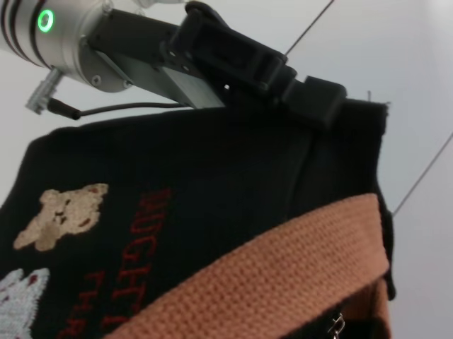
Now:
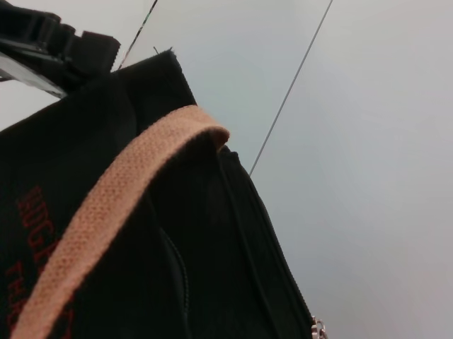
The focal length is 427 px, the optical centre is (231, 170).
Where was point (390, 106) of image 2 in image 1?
out of view
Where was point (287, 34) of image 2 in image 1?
[421, 116]
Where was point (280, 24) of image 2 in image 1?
[414, 104]
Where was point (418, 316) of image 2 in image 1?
out of view
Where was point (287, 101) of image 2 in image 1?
[411, 189]
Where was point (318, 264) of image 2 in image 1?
out of view
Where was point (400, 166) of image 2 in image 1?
out of view
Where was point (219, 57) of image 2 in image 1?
hidden
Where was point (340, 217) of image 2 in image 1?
out of view
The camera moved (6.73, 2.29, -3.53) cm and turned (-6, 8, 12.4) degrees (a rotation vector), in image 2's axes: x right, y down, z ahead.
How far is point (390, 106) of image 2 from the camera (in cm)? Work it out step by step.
Same point in image 1: out of view, so can't triangulate
Depth ≈ 55.2 cm
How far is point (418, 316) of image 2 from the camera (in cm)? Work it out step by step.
Same point in image 1: out of view, so can't triangulate
Depth ≈ 44.3 cm
